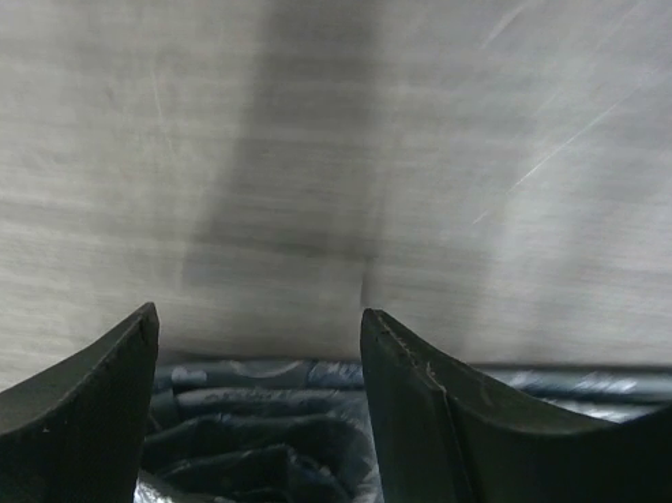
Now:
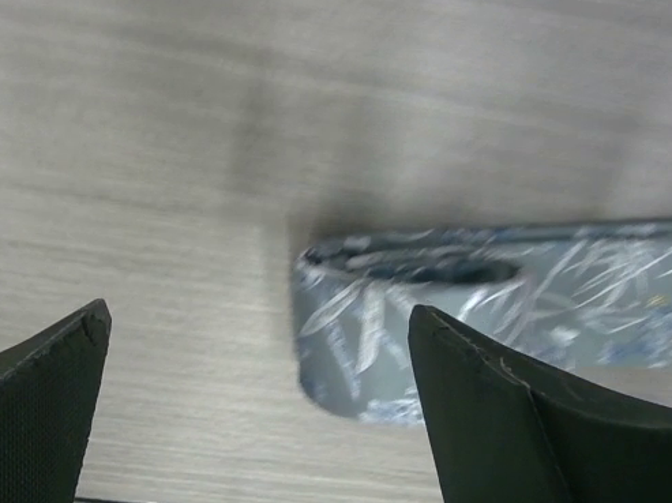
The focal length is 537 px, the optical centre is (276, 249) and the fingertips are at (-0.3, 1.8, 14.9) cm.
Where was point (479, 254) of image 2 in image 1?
[344, 409]
